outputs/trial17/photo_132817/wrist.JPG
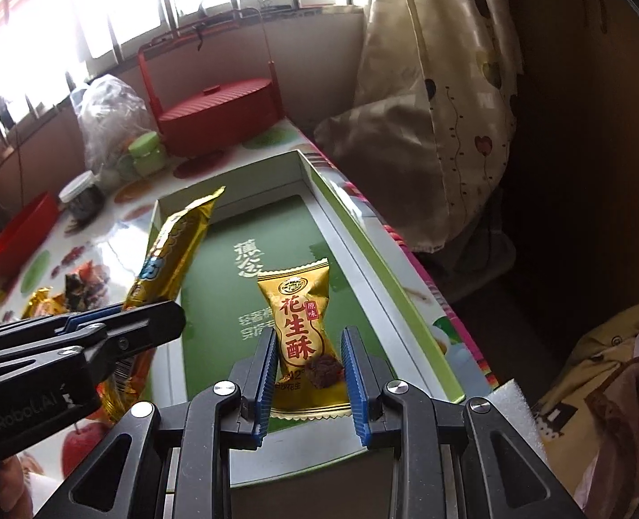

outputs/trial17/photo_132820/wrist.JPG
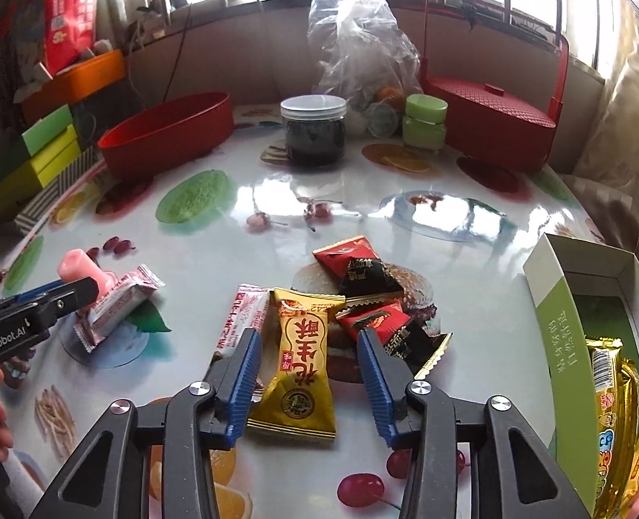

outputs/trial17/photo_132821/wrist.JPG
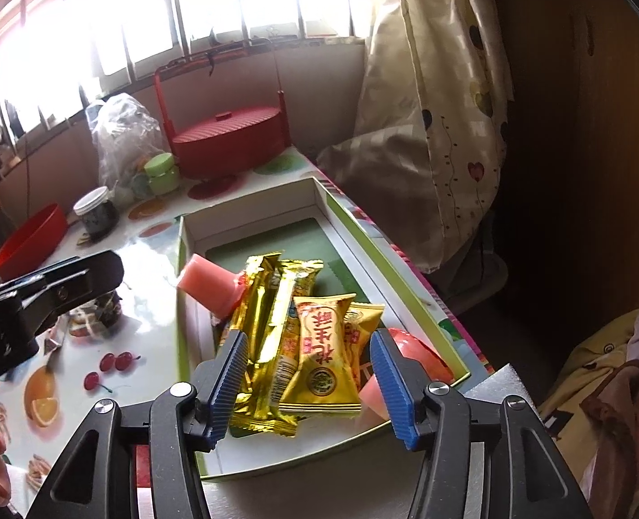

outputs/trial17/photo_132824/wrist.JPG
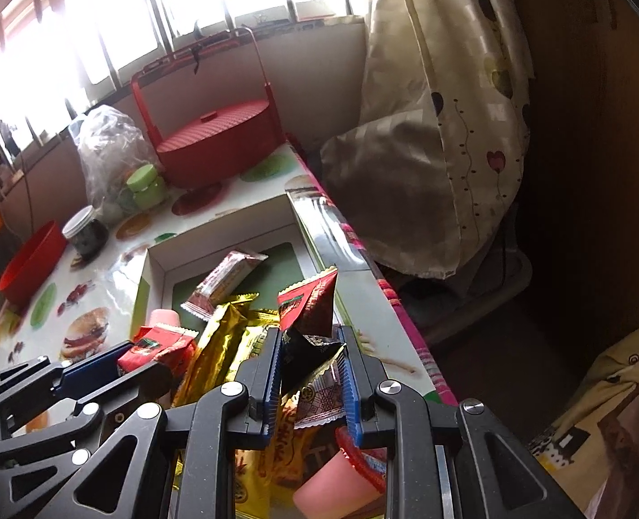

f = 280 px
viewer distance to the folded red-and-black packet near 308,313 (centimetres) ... 12.1
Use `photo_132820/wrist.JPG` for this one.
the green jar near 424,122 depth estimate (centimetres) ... 27.1
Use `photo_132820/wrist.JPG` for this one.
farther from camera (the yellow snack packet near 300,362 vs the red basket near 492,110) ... red basket
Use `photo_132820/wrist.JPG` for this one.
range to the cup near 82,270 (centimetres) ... 14.3
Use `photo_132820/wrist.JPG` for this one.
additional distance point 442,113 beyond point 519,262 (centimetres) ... 8.0
